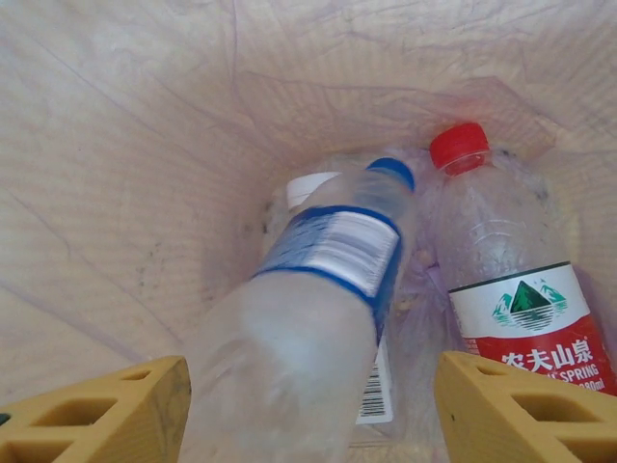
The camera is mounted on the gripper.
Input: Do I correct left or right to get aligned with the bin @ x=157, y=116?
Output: Left.
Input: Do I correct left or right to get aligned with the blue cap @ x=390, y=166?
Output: Right.
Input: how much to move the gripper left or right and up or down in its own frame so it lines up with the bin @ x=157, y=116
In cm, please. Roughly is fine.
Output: Left: 5cm and up: 5cm.
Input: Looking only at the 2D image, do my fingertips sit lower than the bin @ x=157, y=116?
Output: Yes.
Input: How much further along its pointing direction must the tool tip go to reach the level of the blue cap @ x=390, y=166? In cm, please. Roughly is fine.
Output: 16cm.
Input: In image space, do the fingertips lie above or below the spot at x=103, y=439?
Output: Above.
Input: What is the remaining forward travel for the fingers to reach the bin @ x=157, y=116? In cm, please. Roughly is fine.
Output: 7cm.
